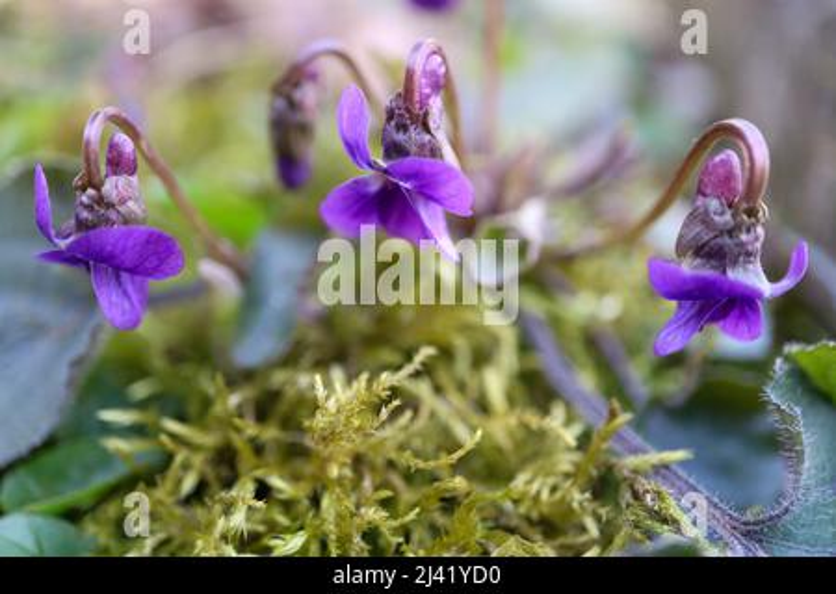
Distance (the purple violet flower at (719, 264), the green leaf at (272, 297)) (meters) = 0.059
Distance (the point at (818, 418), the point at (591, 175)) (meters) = 0.063
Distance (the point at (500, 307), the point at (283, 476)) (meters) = 0.043
